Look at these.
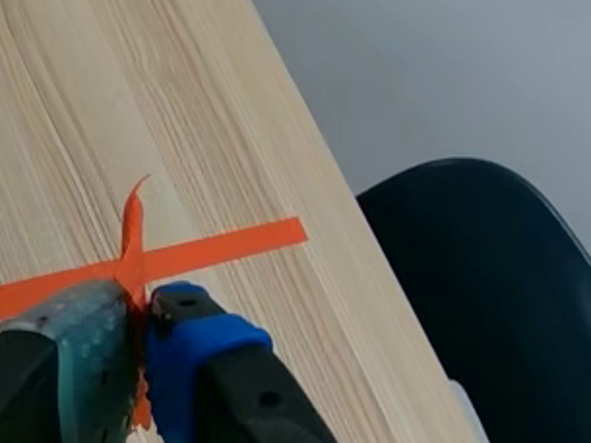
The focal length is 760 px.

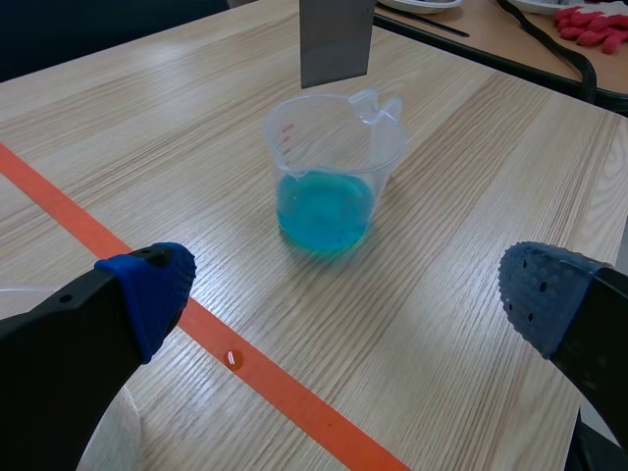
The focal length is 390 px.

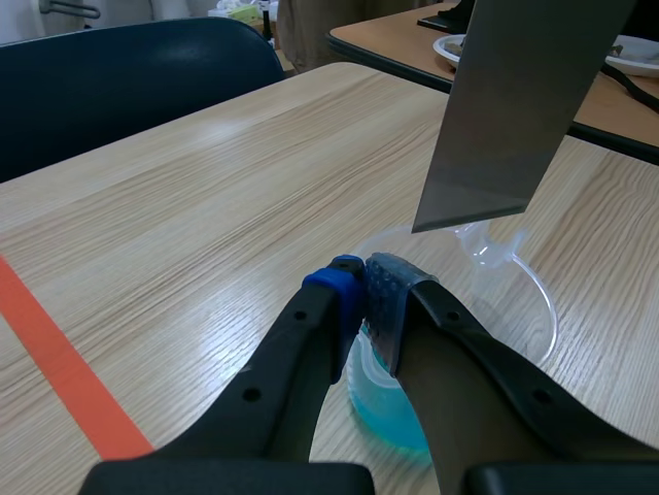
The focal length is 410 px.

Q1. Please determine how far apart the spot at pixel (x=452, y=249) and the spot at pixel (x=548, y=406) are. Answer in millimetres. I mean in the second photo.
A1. 127mm

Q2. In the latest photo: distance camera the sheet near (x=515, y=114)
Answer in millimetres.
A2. It's 107mm away.

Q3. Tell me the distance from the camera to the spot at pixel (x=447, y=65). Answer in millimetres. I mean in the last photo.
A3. 623mm.

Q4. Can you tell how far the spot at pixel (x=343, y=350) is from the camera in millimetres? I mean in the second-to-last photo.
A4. It's about 247mm away.

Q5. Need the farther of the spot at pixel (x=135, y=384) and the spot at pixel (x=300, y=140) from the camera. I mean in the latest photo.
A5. The spot at pixel (x=300, y=140) is more distant.

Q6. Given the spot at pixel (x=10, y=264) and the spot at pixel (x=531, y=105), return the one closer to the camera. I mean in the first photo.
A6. The spot at pixel (x=10, y=264), by the look of it.

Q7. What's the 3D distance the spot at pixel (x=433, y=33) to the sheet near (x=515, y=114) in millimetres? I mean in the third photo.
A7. 753mm or so.

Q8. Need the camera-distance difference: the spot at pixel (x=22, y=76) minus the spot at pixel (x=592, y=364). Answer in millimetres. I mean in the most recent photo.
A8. by 136mm

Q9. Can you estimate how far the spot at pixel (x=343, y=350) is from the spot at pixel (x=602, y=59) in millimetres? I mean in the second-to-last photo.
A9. roughly 664mm

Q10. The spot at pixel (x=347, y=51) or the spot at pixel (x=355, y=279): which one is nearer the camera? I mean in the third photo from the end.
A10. the spot at pixel (x=355, y=279)

